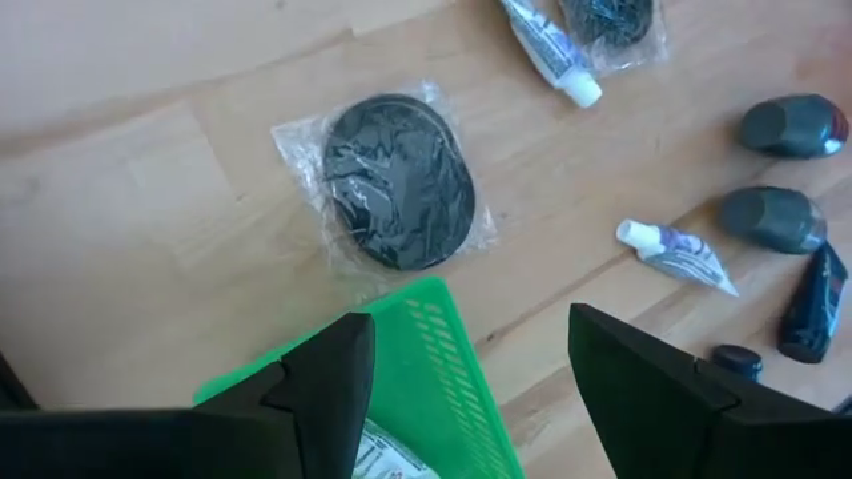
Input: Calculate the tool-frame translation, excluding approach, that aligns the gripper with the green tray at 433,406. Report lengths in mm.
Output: left 8; down 124
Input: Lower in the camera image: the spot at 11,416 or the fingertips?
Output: the spot at 11,416
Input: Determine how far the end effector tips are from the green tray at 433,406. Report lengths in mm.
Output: 167
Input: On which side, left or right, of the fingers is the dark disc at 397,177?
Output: left
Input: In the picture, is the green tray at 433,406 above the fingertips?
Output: no
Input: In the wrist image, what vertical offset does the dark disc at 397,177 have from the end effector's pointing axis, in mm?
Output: up 9
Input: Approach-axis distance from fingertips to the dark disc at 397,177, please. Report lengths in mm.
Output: 139
